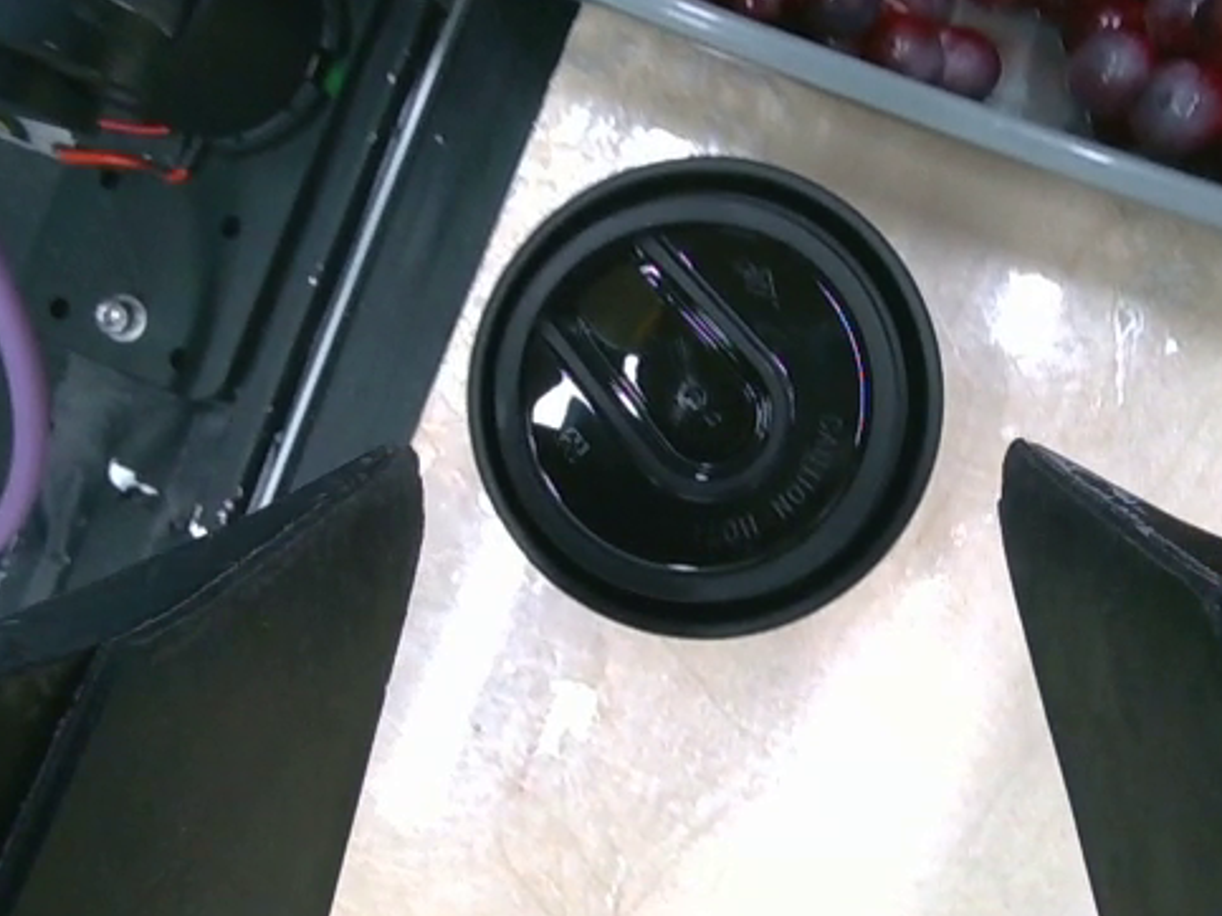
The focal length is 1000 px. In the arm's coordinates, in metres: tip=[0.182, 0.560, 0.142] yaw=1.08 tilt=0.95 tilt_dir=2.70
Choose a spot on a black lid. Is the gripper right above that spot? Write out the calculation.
Black lid: at (707, 375)
Going straight down, the gripper lands at: (723, 458)
Offset right in the picture ≈ -0.002 m
Offset up in the picture ≈ 0.015 m
Picture right, in the arm's axes = (cos(yaw), sin(yaw)) = (cos(1.08), sin(1.08)) = (0.471, 0.882)
Picture up, in the arm's axes = (-sin(yaw), cos(yaw)) = (-0.882, 0.471)
Move = offset right × picture right + offset up × picture up = -0.002 × (0.471, 0.882) + 0.015 × (-0.882, 0.471) = (-0.014, 0.005) m
New position = tip + move = (0.182, 0.560) + (-0.014, 0.005) = (0.168, 0.565) m
Distance to move = √((-0.014)² + 0.005²) = 0.015 m
Lined up (within 0.02 m)? 0.015 < 0.02, so yes
